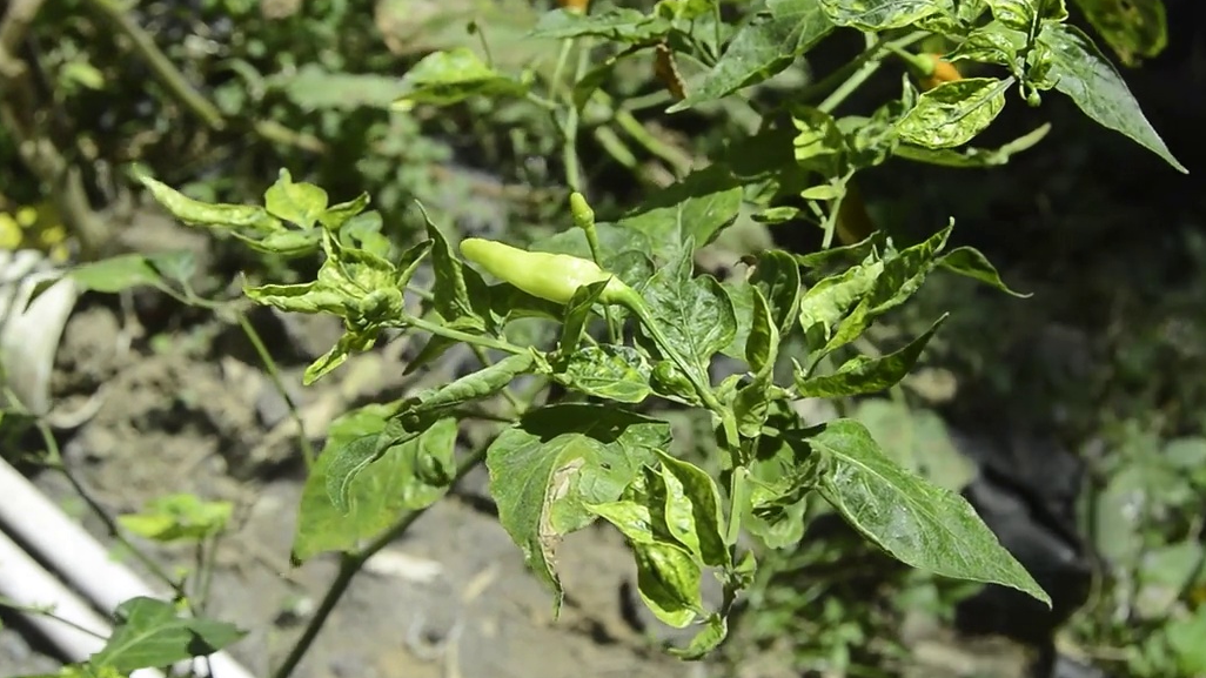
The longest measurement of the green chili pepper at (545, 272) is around 4.0 cm.
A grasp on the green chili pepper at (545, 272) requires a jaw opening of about 1.0 cm.
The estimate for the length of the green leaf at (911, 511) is 5.7 cm.
